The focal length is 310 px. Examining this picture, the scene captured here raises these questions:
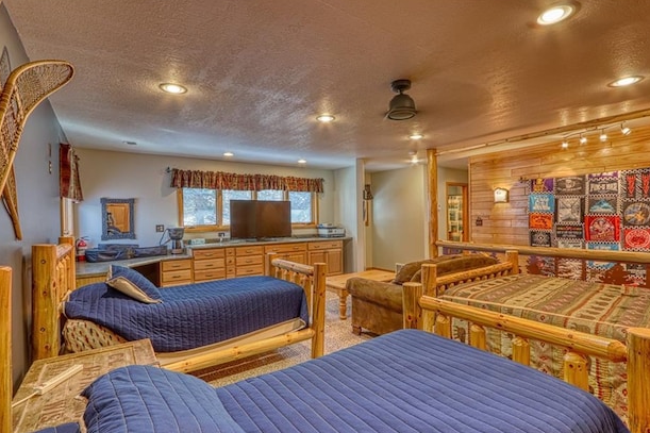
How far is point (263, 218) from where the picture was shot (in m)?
6.02

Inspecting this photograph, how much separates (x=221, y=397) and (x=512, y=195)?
562cm

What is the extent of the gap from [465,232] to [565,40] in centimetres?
616

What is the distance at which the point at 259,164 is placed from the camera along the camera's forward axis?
20.4 ft

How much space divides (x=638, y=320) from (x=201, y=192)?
571 centimetres

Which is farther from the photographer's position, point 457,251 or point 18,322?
point 457,251

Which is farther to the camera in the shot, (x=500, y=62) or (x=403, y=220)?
(x=403, y=220)

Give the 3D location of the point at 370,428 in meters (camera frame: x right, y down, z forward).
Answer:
(0.15, 0.68, 1.02)

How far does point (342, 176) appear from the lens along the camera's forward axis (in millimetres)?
6972

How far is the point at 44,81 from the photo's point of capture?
1461 mm

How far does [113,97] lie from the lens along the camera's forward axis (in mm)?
2666

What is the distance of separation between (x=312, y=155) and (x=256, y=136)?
155 cm

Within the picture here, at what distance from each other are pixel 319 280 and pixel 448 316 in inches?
51.6

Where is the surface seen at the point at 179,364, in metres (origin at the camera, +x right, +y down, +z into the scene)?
(-1.04, 1.06, 2.24)

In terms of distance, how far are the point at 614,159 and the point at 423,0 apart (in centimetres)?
454

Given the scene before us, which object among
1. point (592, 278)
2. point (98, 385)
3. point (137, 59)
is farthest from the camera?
point (592, 278)

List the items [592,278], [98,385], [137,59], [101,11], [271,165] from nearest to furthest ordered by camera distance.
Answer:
[98,385], [101,11], [137,59], [592,278], [271,165]

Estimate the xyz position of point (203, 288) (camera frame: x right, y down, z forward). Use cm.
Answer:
(-119, 71, 308)

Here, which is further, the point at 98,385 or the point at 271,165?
the point at 271,165

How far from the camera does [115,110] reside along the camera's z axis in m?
2.99

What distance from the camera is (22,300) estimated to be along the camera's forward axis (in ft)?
5.58

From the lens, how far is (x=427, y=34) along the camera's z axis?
180 centimetres

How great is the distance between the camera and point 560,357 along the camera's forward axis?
6.36ft
